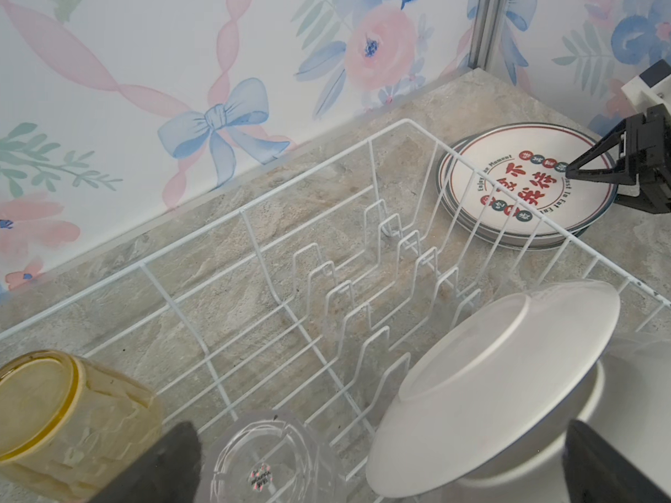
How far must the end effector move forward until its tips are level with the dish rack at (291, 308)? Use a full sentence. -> The dish rack lies ahead of the gripper tips, along the gripper axis, by 254 millimeters.
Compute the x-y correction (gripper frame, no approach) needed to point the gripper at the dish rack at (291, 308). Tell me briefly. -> Shift 90 millimeters left and 158 millimeters down.
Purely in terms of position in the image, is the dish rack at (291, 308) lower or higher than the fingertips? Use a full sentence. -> In the image, the dish rack at (291, 308) appears higher than the fingertips.
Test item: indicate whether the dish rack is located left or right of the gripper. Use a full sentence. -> Relative to the end effector, the dish rack falls on the left.
